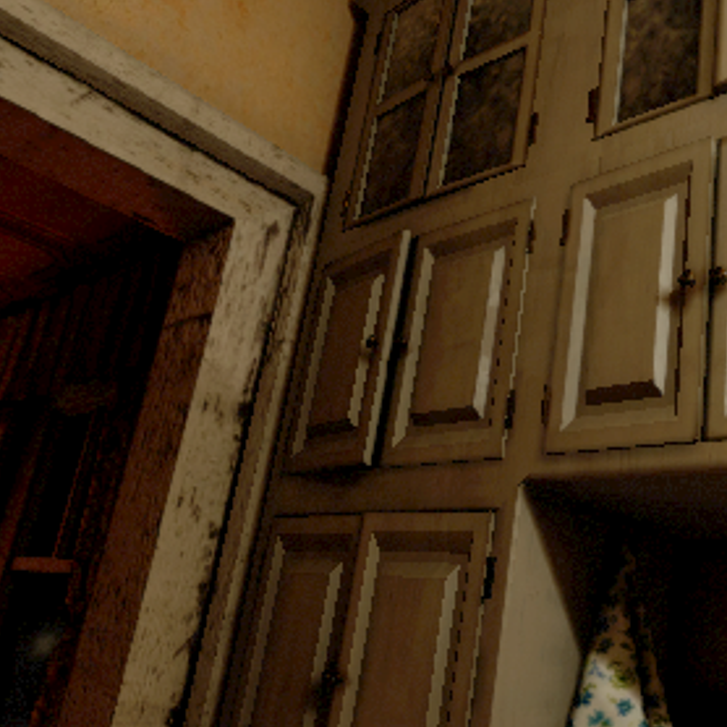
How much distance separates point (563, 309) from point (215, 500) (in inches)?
33.8

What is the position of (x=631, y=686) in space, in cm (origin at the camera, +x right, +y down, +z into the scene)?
(43, 52, 127)

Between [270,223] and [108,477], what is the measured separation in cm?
162

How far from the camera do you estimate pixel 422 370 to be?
1.53 metres

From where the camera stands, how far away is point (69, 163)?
183 centimetres

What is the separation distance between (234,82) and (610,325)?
1136mm

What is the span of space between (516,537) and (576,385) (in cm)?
25

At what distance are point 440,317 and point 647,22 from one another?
2.07 ft

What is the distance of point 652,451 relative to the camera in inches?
43.6

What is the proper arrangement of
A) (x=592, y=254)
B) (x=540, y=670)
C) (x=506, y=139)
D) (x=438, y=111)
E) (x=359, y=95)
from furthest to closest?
1. (x=359, y=95)
2. (x=438, y=111)
3. (x=506, y=139)
4. (x=592, y=254)
5. (x=540, y=670)

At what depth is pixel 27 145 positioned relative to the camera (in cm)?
180

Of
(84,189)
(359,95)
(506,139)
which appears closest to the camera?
(506,139)

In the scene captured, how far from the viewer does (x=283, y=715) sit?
1499mm

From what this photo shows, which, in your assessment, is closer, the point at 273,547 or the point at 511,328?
the point at 511,328

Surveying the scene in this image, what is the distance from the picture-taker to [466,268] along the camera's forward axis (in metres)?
1.53

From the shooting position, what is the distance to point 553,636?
127 cm

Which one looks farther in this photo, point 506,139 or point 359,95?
point 359,95

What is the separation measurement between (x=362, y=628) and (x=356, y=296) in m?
0.66

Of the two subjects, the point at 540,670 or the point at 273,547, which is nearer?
the point at 540,670

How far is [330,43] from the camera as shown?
217 centimetres

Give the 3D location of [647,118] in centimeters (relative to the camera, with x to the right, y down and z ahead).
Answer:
(47, -40, 132)

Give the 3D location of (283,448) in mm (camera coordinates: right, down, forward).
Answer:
(-150, 181, 1804)

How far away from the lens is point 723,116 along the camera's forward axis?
121 cm
